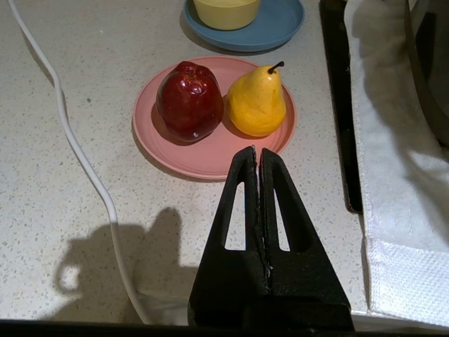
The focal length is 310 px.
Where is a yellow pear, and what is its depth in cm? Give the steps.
Location: (255, 94)
Opposite edges: (254, 69), (258, 136)
Span in pixels = √((258 - 254)² + (136 - 69)²) = 67 px
Physical span ≈ 7.8 cm
Distance = focal length × physical span / span in pixels = 310 × 7.8 / 67 = 36.1 cm
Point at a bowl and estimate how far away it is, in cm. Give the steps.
Location: (226, 14)
Opposite edges: (198, 15), (256, 15)
Span in pixels = 256 - 198 = 58 px
Physical span ≈ 9.3 cm
Distance = focal length × physical span / span in pixels = 310 × 9.3 / 58 = 49.7 cm
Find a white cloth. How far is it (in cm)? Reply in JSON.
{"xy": [442, 202], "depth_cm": 33.7}
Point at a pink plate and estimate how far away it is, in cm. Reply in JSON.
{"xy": [199, 159], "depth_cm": 36.1}
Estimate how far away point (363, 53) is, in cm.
47.1
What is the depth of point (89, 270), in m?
0.293
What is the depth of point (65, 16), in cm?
50.7
